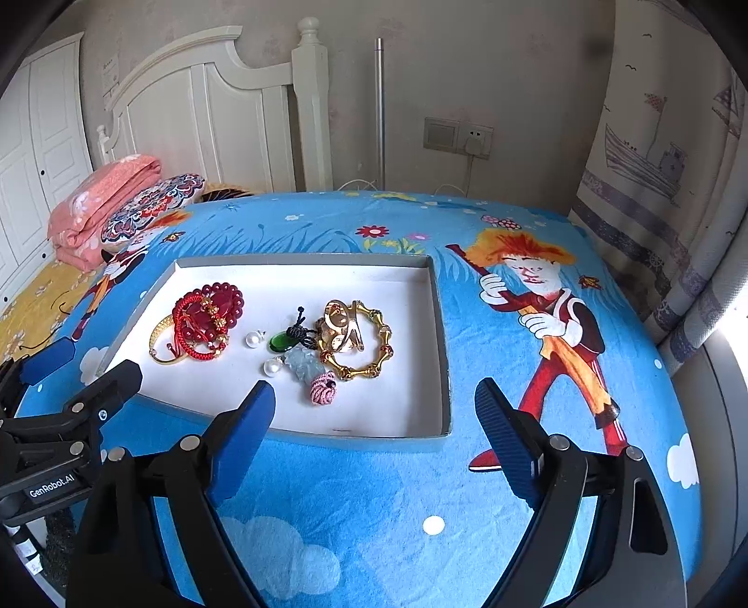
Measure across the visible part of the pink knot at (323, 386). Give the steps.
Actual size ≈ 2.2 cm
Opposite edges: (323, 373), (323, 405)
Size in pixels = 405 - 373 = 32 px
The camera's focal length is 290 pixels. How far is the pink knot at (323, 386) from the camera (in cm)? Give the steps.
Distance = focal length * actual size / size in pixels = 290 * 2.2 / 32 = 19.9 cm
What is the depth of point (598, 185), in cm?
36.5
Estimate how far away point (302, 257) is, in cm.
27.4
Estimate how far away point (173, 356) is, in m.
0.22
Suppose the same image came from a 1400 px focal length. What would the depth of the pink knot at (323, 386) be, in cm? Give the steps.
Distance = focal length * actual size / size in pixels = 1400 * 2.2 / 32 = 96.3 cm
